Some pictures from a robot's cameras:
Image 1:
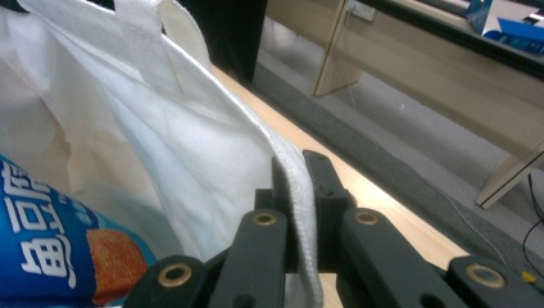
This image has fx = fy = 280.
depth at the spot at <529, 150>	1.28 metres.
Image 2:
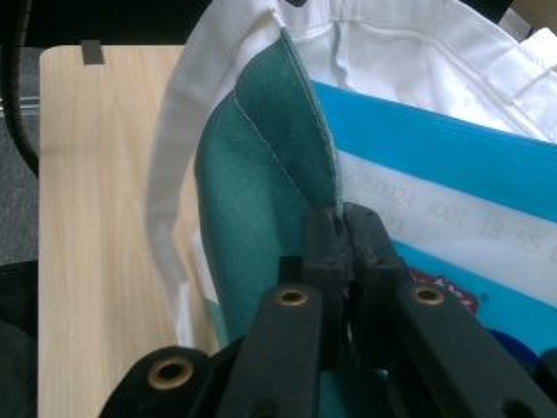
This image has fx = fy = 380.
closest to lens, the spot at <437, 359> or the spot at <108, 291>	The spot at <437, 359>.
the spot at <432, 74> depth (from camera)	0.22 metres.
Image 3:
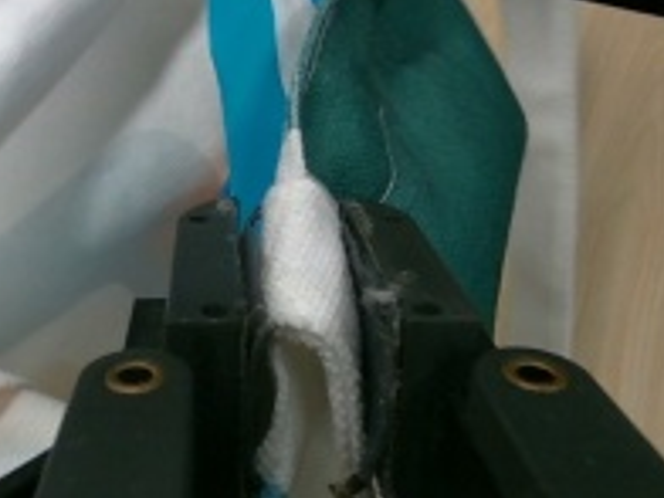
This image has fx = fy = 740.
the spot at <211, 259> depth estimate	0.09 metres.
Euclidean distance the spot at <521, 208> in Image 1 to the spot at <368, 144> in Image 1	0.90 metres.
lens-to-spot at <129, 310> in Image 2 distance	0.28 metres.
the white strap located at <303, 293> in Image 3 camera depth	0.08 metres.
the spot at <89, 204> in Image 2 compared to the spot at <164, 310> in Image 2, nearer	The spot at <164, 310> in Image 2.
